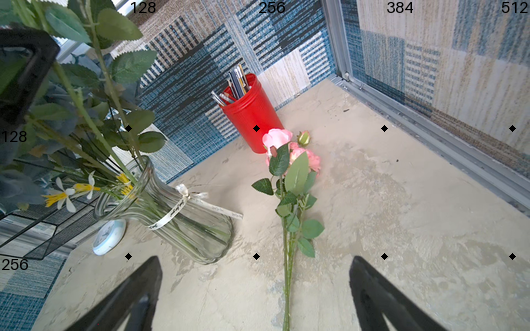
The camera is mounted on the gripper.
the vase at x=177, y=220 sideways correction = 13.8 cm left
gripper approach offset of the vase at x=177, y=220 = 16.6 cm
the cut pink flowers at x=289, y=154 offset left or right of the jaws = 4.8 cm right
